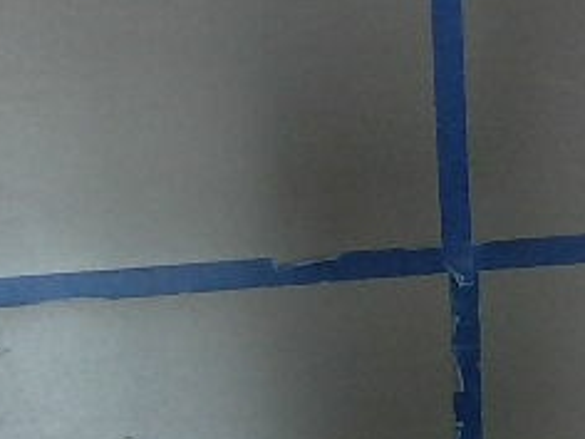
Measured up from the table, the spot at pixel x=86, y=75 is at 0.0 centimeters.
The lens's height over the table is 38.4 centimeters.
